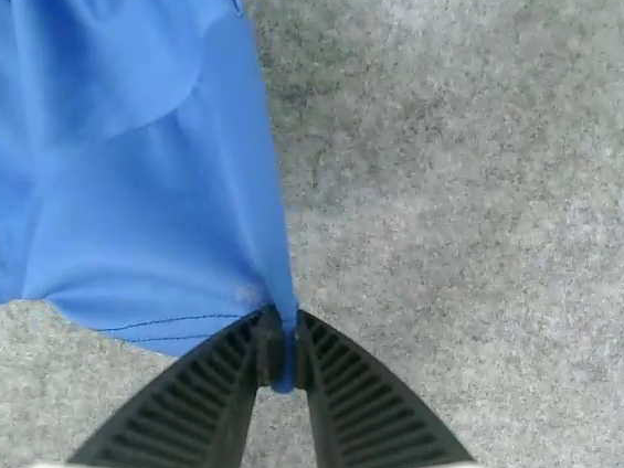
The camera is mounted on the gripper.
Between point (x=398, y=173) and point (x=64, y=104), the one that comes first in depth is point (x=64, y=104).
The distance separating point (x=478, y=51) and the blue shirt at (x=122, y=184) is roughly 6.4 in.
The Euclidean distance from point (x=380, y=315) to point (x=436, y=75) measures 4.6 in.
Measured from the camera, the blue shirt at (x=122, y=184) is 7.5 in away.
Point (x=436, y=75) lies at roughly 8.8 in from the camera.
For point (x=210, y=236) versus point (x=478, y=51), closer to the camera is point (x=210, y=236).
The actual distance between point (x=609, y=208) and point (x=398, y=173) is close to 4.2 in.
